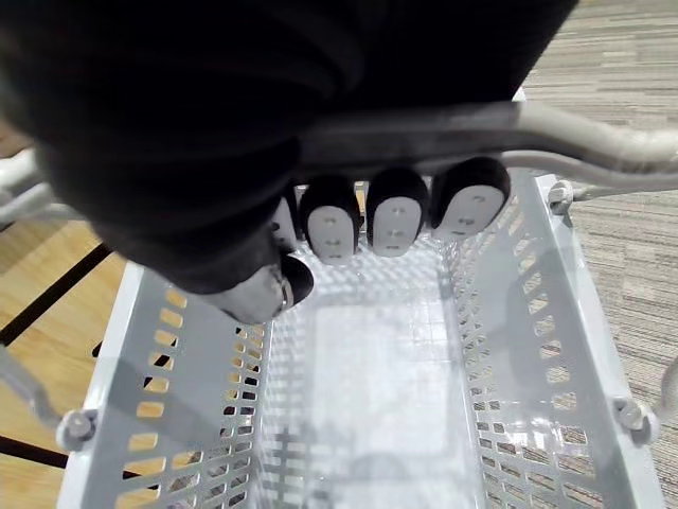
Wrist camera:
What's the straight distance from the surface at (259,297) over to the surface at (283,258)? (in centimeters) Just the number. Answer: 1.5
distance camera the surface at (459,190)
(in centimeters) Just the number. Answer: 7.2
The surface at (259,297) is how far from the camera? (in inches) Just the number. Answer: 3.4
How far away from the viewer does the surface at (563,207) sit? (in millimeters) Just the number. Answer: 157
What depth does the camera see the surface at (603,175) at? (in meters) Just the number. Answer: 0.068
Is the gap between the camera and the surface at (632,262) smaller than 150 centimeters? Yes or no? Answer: Yes.
